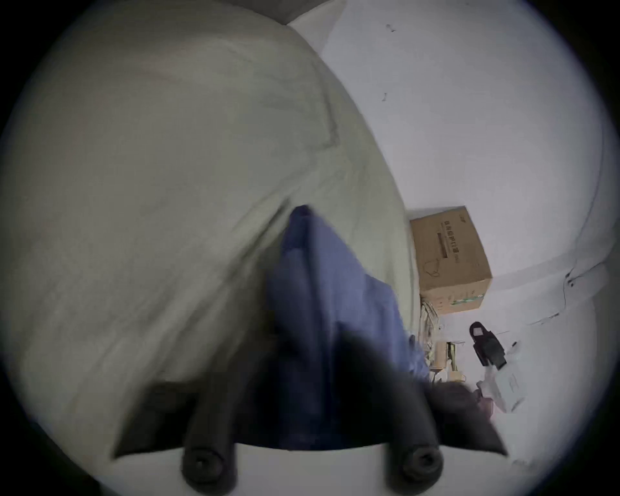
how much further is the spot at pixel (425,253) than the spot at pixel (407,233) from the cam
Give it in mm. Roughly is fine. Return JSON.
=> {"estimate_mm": 202}
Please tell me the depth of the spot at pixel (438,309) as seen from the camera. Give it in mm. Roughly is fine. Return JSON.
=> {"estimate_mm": 1114}
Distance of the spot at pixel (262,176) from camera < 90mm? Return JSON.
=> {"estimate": false}
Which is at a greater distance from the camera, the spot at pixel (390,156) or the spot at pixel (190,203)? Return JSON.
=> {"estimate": "spot at pixel (390,156)"}
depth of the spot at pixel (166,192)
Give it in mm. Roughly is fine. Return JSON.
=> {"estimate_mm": 68}
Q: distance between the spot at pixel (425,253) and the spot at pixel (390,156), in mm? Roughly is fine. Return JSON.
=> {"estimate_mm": 669}
